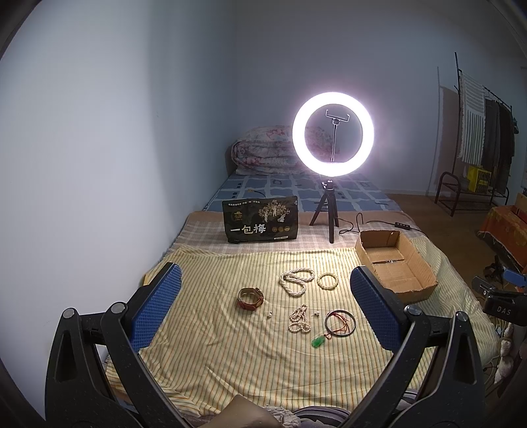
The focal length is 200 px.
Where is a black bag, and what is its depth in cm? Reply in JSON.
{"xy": [251, 220], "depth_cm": 64.3}
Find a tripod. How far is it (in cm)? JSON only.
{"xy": [328, 198], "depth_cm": 65.1}
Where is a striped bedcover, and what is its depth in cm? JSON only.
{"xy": [211, 351], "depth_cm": 31.7}
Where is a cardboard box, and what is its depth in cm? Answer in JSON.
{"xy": [387, 253], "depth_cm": 55.2}
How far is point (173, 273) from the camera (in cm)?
9.7
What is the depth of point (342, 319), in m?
0.375
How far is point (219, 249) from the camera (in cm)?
63.0
